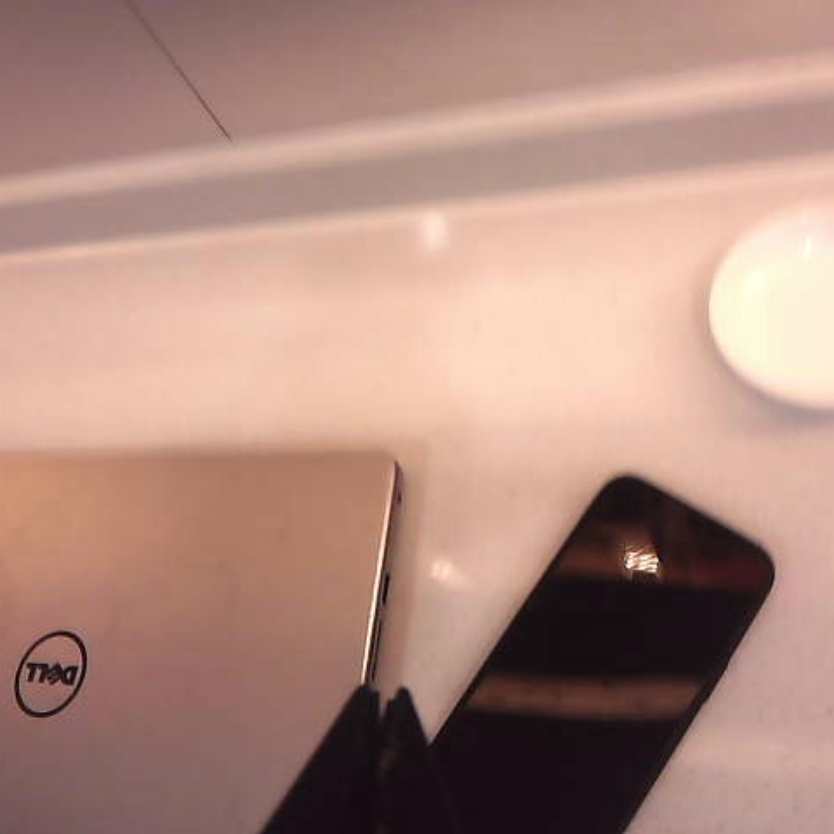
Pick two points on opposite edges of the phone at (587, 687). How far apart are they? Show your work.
Real size ≈ 8.2 cm
Opposite edges: (502, 634), (678, 744)
Size in the image = √((678 - 502)² + (744 - 634)²) = 208 px
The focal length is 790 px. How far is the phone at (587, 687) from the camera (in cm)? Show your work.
Depth = focal length · real size / size in the image = 790 · 8.2 / 208 = 31.1 cm
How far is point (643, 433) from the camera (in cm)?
37.8
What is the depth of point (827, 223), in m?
0.378
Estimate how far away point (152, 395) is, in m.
0.475
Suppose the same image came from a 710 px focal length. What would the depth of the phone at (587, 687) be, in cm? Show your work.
Depth = focal length · real size / size in the image = 710 · 8.2 / 208 = 28.0 cm
